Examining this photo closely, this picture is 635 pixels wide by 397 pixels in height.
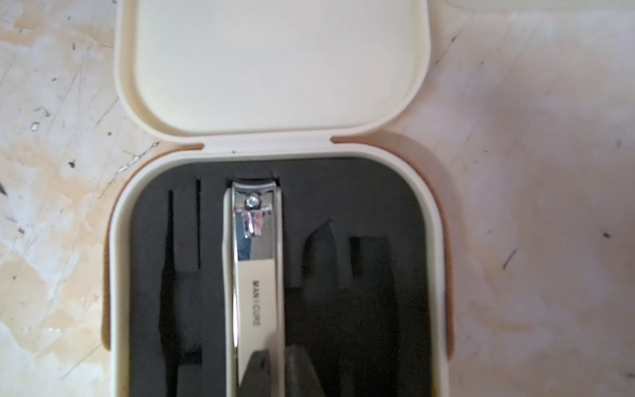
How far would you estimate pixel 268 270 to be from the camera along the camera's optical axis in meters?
0.103

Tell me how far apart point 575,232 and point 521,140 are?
1.39 inches

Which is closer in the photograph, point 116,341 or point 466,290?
point 116,341

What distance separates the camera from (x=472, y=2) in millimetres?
124

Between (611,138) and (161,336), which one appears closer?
(161,336)

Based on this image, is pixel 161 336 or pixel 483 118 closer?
pixel 161 336

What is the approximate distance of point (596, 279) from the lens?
12.6 centimetres

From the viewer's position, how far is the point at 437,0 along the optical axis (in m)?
0.126

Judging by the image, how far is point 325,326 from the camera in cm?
10.8

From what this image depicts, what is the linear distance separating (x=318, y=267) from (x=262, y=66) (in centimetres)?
6.8

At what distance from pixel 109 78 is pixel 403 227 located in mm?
125

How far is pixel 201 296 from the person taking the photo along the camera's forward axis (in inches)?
4.15

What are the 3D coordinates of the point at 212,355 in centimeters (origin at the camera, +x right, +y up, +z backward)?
(-3.6, -5.0, -10.4)

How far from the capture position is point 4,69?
116 millimetres

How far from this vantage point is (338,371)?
0.106 metres

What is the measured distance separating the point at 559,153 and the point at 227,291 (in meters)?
0.126

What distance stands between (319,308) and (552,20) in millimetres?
129

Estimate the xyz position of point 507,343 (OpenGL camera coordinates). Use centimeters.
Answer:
(6.5, -4.8, -12.3)

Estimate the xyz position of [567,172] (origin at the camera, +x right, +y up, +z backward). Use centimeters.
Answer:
(8.7, 0.9, -12.7)

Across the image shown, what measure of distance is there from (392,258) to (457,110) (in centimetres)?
5.8

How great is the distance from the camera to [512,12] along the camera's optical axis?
12.9cm
